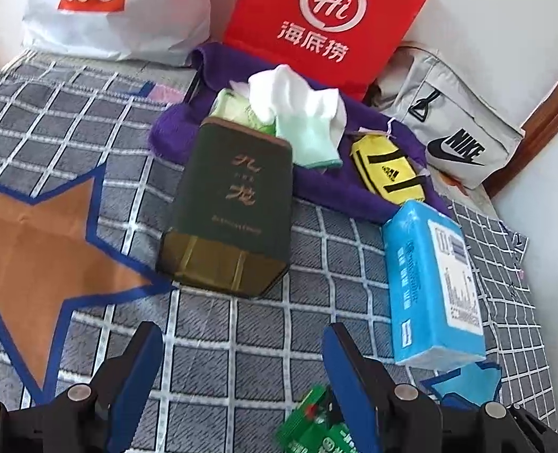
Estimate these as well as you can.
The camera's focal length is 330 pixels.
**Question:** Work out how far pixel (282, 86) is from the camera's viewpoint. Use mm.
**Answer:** around 317 millimeters

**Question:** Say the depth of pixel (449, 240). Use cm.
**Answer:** around 30.6 centimeters

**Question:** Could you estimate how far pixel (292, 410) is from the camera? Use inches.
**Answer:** around 7.9 inches

